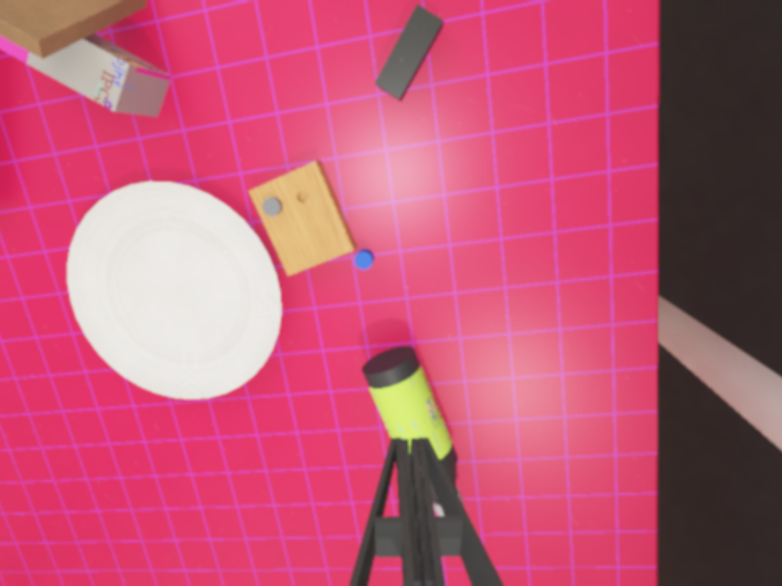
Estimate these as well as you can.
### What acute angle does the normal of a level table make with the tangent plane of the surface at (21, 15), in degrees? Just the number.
34

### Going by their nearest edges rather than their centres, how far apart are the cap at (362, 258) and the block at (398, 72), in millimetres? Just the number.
129

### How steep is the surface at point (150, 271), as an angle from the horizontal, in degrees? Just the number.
0

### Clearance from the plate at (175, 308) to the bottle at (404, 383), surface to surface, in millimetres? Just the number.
86

